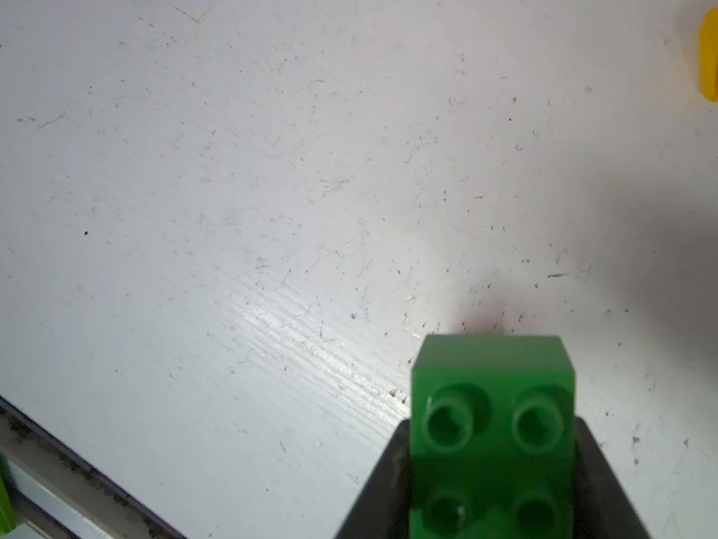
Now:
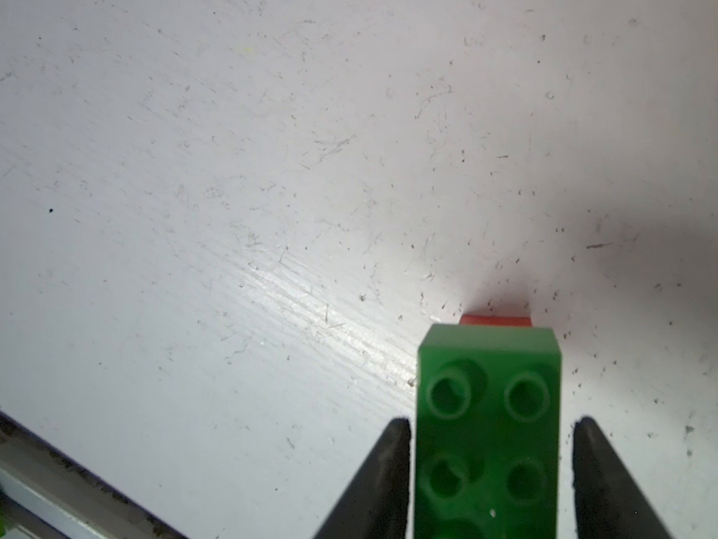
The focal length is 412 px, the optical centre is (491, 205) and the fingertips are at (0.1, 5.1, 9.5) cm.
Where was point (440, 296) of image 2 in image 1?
[421, 316]
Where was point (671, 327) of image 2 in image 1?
[620, 347]
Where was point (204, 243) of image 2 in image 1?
[217, 264]
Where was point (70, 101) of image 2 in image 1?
[112, 140]
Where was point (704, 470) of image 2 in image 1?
[649, 478]
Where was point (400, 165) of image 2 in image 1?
[391, 202]
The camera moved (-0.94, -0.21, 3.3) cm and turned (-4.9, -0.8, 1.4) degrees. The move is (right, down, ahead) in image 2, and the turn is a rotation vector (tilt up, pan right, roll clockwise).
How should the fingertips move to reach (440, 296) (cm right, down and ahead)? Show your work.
Same point in image 1: (421, 316)
Lens distortion: small, but non-square pixels can throw off triangulation
Estimated depth ≈ 18.8 cm
Right of the camera ≈ -2.3 cm
Down from the camera ≈ 3.9 cm
From the fingertips = (right, down, depth) − fingertips = (-2.3, 3.9, 18.8) − (0.1, 5.1, 9.5) = (-2.4, -1.2, 9.3) cm
Would the fingertips close on that exact spot? no
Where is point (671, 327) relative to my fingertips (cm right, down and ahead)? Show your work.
Same point in image 1: (620, 347)
Lens distortion: small
Without the rotation = (620, 347) rotated by (4.9, 0.8, -1.4) degrees = (626, 306)
Shift in x = 626 − 671 = -45 px
Pixels from centre = 626 − 491 = 135 px
Depth = (focal length × move right − pixels from centre × move ahead) ÷ shift = (412 × (-0.94) − 135 × 3.3) ÷ (-45) = (-387.28 − 445.5) ÷ (-45) = -832.78 ÷ (-45) = 18.5 cm
Right of the camera ≈ 8.1 cm
Down from the camera ≈ 5.1 cm
From the fingertips = (right, down, depth) − fingertips = (8.1, 5.1, 18.5) − (0.1, 5.1, 9.5) = (8.0, 0.0, 9.0) cm
Would the fingertips close on that exact spot? no
